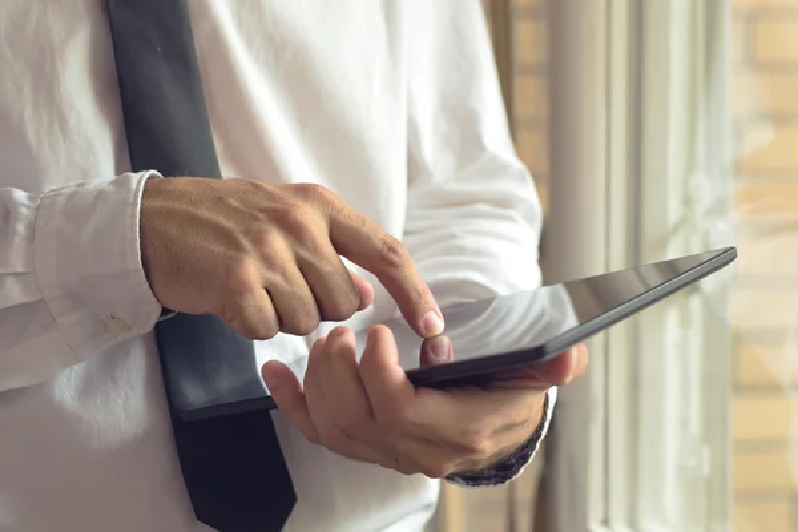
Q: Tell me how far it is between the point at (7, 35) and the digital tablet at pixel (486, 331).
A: My estimate is 11.8 inches.
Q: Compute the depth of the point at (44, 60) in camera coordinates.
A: 29.2 inches, roughly.
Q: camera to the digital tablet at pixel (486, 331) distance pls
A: Close to 25.9 inches.
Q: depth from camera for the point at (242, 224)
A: It's 25.4 inches away.
